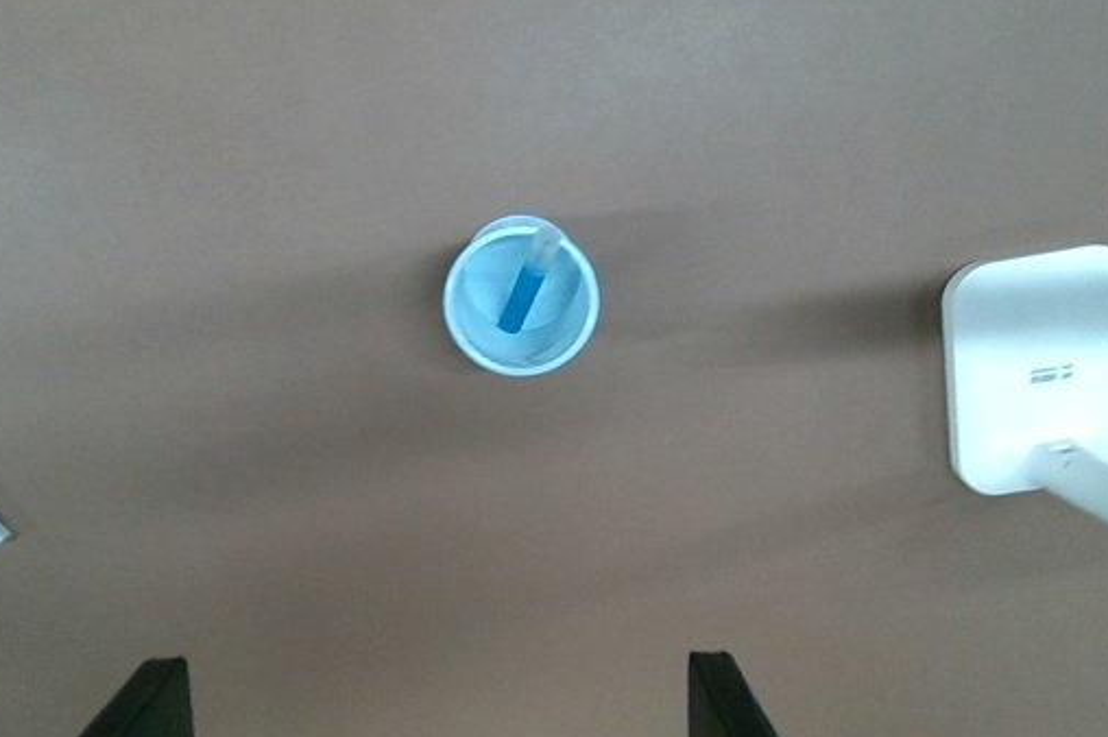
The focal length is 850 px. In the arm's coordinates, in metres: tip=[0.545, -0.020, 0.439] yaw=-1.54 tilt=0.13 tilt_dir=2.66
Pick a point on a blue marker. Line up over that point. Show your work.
Blue marker: at (522, 286)
Going straight down, the gripper lands at: (513, 305)
Offset right in the picture ≈ 0.006 m
Offset up in the picture ≈ 0.014 m
Picture right, in the arm's axes = (cos(yaw), sin(yaw)) = (cos(-1.54), sin(-1.54)) = (0.031, -1.000)
Picture up, in the arm's axes = (-sin(yaw), cos(yaw)) = (1.000, 0.031)
Move = offset right × picture right + offset up × picture up = 0.006 × (0.031, -1.000) + 0.014 × (1.000, 0.031) = (0.014, -0.006) m
Target = tip + move = (0.545, -0.020) + (0.014, -0.006) = (0.559, -0.026) m
Length of the move = √(0.014² + (-0.006)²) = 0.015 m
Lined up before the move (within 0.02 m)? 0.015 < 0.02, so yes
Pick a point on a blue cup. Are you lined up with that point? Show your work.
Blue cup: at (561, 334)
Going straight down, the gripper lands at: (513, 305)
Offset right in the picture ≈ 0.032 m
Offset up in the picture ≈ -0.013 m
Picture right, in the arm's axes = (cos(yaw), sin(yaw)) = (cos(-1.54), sin(-1.54)) = (0.031, -1.000)
Picture up, in the arm's axes = (-sin(yaw), cos(yaw)) = (1.000, 0.031)
Move = offset right × picture right + offset up × picture up = 0.032 × (0.031, -1.000) + (-0.013) × (1.000, 0.031) = (-0.012, -0.032) m
Target = tip + move = (0.545, -0.020) + (-0.012, -0.032) = (0.533, -0.052) m
Length of the move = √((-0.012)² + (-0.032)²) = 0.034 m
Lined up (within 0.02 m)? 0.034 ≥ 0.02, so no
